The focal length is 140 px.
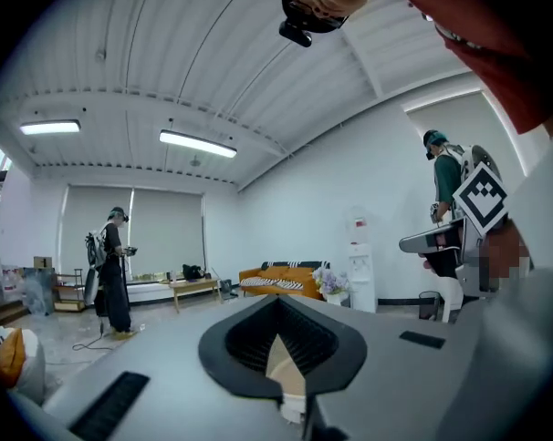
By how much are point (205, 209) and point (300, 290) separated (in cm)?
285.5

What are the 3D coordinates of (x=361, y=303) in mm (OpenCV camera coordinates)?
(1021, 991, 1333)

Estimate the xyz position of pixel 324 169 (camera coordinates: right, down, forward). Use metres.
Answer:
(0.789, -0.842, 2.151)

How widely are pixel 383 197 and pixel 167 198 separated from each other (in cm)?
405.0

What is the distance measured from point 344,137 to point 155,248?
13.744 feet

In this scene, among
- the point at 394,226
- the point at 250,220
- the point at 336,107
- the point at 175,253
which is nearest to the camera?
the point at 394,226

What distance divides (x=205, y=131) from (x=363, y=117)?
102.15 inches

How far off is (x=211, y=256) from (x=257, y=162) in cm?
256.2

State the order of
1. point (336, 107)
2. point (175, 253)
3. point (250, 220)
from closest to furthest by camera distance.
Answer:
1. point (336, 107)
2. point (175, 253)
3. point (250, 220)

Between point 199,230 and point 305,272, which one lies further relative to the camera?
point 199,230

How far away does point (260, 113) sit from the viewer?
1851mm

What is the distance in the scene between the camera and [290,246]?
2.60m

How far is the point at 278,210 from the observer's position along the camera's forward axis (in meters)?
2.89

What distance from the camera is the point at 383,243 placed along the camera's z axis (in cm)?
148.3

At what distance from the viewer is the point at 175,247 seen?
2.68 meters

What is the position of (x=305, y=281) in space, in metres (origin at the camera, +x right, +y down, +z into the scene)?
(0.347, 0.732, 1.559)

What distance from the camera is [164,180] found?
2.63m

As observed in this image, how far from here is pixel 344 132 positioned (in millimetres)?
1881

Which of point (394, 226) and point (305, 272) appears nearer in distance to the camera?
point (394, 226)

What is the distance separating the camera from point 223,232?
338.5 centimetres

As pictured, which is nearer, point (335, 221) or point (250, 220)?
point (335, 221)

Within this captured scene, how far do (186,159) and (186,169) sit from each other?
0.23m

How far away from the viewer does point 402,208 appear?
1.33 metres
